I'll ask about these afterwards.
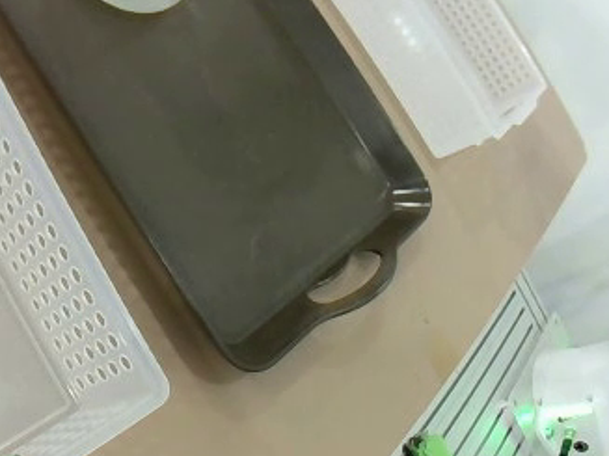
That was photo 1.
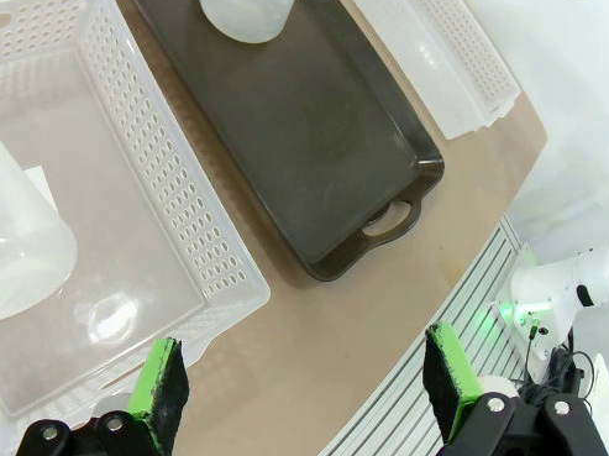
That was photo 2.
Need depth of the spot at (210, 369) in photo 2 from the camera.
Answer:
around 0.344 m
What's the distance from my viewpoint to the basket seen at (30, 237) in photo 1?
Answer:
around 0.310 m
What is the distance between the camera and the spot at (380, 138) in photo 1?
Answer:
around 0.587 m
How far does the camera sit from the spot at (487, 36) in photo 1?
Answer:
around 0.765 m
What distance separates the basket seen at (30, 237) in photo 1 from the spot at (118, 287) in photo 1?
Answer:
around 0.085 m
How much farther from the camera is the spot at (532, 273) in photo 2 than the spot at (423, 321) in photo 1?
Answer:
0.299 m
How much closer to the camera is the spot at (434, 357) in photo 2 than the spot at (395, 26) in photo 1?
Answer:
0.503 m
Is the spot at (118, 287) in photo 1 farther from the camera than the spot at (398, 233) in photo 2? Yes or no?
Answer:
no
